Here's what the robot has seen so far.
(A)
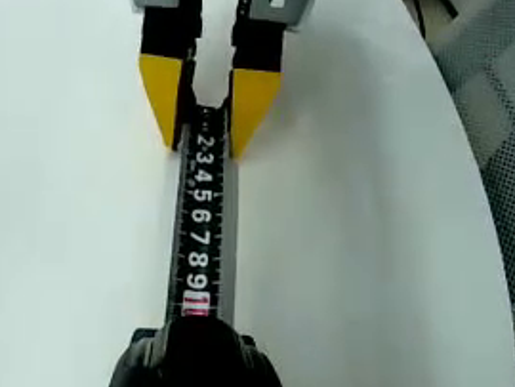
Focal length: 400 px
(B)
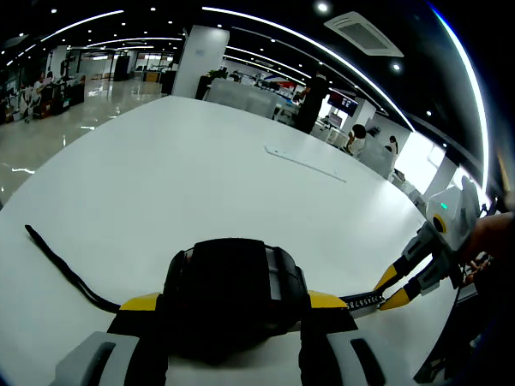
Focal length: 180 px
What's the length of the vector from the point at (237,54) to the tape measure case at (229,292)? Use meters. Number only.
7.386
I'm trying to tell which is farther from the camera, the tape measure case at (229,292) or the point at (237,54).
point at (237,54)
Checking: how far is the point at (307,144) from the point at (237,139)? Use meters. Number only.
0.363
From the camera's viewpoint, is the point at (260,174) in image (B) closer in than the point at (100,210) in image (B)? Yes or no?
No.
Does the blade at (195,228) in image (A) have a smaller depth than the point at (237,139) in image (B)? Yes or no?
Yes.
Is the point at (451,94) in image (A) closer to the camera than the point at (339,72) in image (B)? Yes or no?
Yes.
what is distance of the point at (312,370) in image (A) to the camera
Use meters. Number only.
0.159
